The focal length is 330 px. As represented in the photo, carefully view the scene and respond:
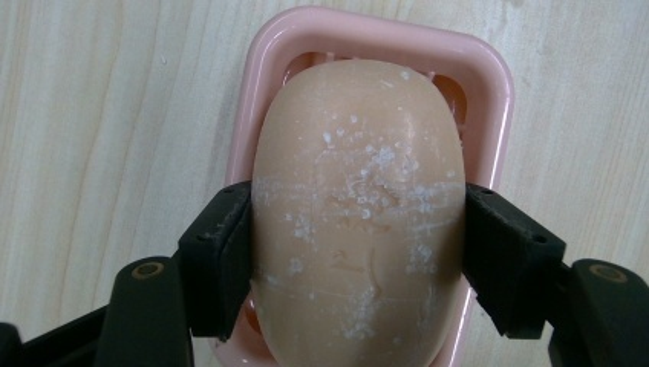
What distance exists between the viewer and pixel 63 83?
0.429 ft

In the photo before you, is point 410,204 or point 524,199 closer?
point 410,204

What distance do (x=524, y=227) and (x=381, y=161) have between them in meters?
0.034

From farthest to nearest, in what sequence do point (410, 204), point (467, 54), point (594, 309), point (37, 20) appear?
point (37, 20)
point (467, 54)
point (410, 204)
point (594, 309)

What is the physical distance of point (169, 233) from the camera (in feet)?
0.447

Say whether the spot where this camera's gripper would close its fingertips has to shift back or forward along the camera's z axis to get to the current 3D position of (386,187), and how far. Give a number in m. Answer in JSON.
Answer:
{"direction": "back", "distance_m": 0.039}

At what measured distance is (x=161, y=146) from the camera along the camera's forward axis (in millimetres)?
133

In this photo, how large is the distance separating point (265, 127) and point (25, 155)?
0.116 m

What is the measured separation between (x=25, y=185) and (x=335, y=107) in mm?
138

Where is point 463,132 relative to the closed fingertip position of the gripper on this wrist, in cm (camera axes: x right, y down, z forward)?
(3.8, -2.5, 0.0)

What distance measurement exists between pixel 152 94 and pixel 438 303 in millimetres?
127

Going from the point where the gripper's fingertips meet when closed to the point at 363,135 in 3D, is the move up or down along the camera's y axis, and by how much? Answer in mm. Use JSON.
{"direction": "up", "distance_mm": 18}

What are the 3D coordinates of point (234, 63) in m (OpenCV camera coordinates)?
(-0.035, -0.048, 0.131)

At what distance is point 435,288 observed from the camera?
7.9cm

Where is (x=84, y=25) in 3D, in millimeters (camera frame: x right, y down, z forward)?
(-94, -62, 129)

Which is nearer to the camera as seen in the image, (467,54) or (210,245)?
(210,245)

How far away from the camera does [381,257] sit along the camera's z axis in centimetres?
7.5

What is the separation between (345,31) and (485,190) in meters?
0.067

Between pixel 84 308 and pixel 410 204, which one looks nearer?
pixel 410 204

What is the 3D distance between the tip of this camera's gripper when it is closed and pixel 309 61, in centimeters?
5.2

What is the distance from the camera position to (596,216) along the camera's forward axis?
0.138 m

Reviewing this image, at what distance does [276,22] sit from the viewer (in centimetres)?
10.6

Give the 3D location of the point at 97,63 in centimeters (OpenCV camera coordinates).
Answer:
(-9.0, -4.8, 13.0)

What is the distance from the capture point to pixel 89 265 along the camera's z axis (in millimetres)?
137

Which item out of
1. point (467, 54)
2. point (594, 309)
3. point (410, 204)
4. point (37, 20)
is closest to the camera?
point (594, 309)

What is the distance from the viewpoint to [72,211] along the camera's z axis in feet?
0.444

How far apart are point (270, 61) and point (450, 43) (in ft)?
0.191
